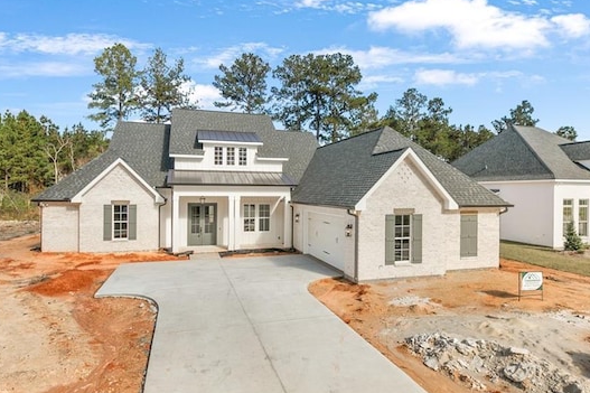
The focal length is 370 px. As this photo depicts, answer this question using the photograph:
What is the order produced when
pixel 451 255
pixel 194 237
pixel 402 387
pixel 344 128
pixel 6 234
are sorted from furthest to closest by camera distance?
pixel 344 128 → pixel 6 234 → pixel 194 237 → pixel 451 255 → pixel 402 387

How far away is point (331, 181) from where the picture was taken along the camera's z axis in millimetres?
16140

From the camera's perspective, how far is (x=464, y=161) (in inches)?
1117

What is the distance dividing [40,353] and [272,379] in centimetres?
485

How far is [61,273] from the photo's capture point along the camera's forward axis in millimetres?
13994

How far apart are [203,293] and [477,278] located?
9862mm

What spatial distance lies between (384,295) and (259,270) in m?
5.12

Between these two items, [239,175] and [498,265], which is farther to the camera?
[239,175]

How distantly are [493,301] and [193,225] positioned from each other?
14.6 m

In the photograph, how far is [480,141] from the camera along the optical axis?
4586cm

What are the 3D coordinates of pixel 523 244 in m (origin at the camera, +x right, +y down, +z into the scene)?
(13.81, 2.91, 21.67)

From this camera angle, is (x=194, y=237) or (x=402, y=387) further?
(x=194, y=237)

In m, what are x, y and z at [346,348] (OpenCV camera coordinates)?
(1.04, 3.04, 7.25)

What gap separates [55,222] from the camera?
1818cm

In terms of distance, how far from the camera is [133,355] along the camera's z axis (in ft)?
24.0

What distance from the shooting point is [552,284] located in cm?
1242

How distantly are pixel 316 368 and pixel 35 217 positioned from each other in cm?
3885

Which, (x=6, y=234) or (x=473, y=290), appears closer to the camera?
(x=473, y=290)

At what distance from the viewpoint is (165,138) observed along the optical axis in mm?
23203

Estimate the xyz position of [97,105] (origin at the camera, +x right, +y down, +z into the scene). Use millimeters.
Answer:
(-19618, -9040, 37726)

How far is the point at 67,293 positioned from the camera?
11536 millimetres

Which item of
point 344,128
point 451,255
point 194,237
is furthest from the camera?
point 344,128

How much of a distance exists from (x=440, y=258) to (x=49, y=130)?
164 ft
